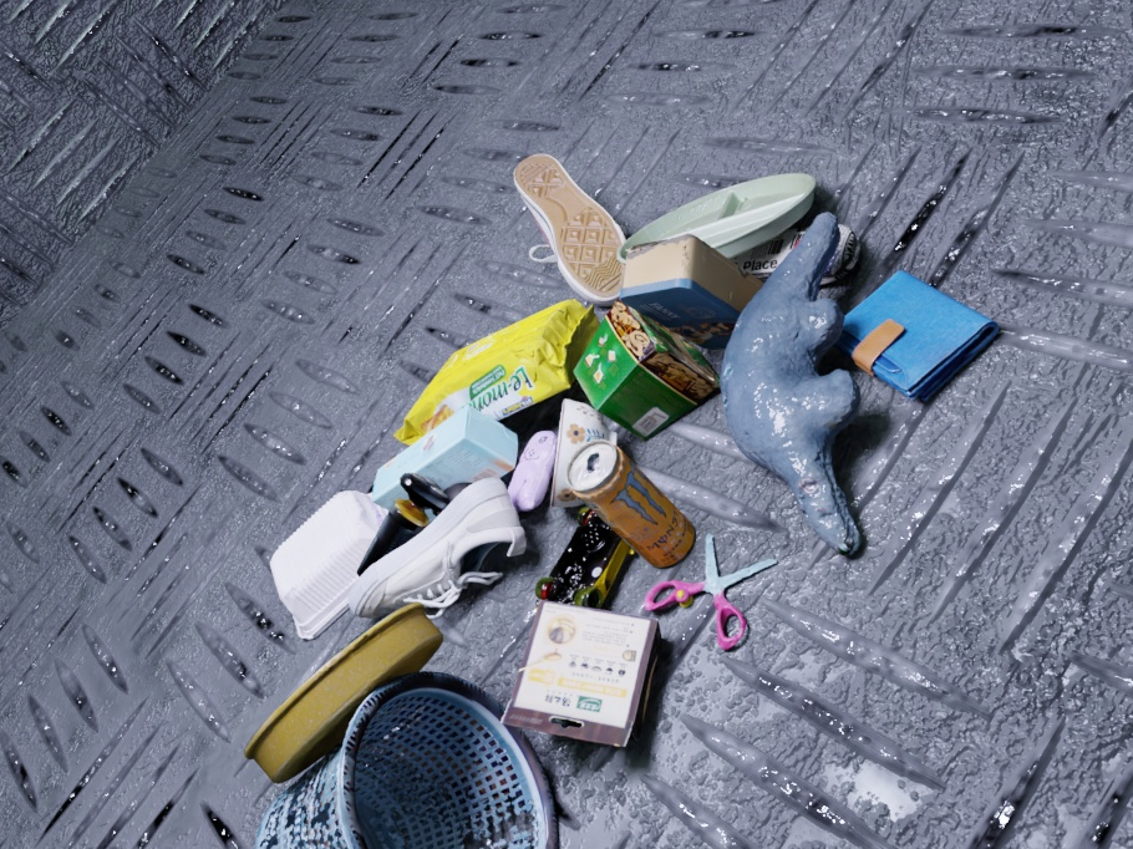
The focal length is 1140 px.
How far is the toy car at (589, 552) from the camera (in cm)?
112.6
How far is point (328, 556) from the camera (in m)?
1.341
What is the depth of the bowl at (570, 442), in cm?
118.6
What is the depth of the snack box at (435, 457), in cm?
129.4
